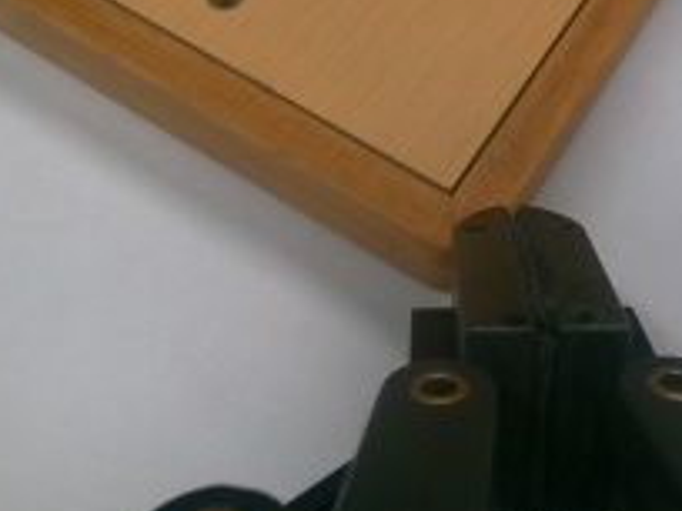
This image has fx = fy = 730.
Q: Would you say the point at column 68, row 148 is behind the point at column 466, row 312, depth-wise, from the camera's view?
A: Yep.
Q: Please tell me the depth of the point at column 660, row 145 as seen from the camera. Tell me briefly.
A: Looking through the camera, the point at column 660, row 145 is about 13.1 cm away.
Q: From where the camera sits, does the point at column 656, row 98 lie nearer than the point at column 416, row 225?
A: Nope.
